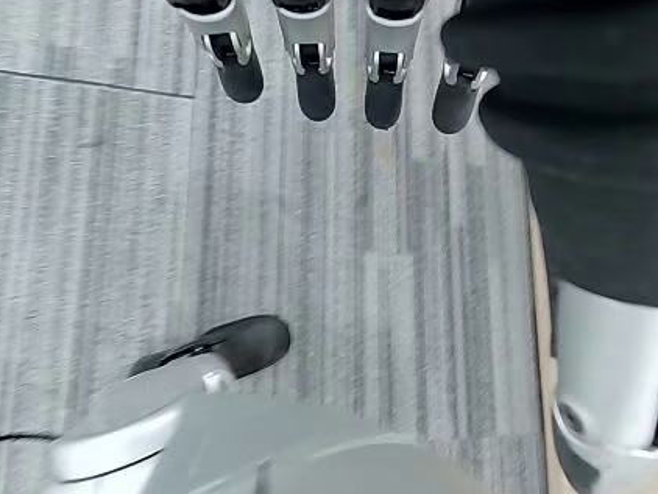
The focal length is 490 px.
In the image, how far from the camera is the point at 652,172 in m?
0.060

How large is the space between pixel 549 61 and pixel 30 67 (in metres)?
0.677

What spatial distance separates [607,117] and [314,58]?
12.0 cm

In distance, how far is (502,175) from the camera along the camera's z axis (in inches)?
29.27

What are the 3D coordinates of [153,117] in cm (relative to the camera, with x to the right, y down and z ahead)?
(-21.8, -16.2, 61.5)

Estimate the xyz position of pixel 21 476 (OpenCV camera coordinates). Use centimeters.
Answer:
(-32.0, 23.8, 52.8)

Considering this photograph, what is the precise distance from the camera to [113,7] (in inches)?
24.45

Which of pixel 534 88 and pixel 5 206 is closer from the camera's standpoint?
pixel 534 88

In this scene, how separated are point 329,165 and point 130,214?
260 millimetres

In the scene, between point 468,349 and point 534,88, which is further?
point 468,349

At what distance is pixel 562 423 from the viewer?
105 mm

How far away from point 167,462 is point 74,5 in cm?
61.7

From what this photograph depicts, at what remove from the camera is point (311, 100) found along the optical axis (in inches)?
7.11

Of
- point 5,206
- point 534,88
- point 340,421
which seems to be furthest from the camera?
point 5,206

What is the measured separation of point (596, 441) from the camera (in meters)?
0.099

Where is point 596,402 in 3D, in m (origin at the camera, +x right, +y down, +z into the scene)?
(0.052, 0.030, 0.094)

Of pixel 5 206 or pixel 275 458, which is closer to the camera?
pixel 275 458

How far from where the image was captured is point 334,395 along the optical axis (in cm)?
62.2

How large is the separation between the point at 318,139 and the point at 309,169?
45 millimetres

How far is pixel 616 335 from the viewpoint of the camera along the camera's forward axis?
8.3 cm

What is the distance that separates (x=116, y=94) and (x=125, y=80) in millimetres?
22

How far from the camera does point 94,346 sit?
563mm

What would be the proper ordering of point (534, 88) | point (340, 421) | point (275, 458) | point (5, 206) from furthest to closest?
1. point (5, 206)
2. point (340, 421)
3. point (275, 458)
4. point (534, 88)
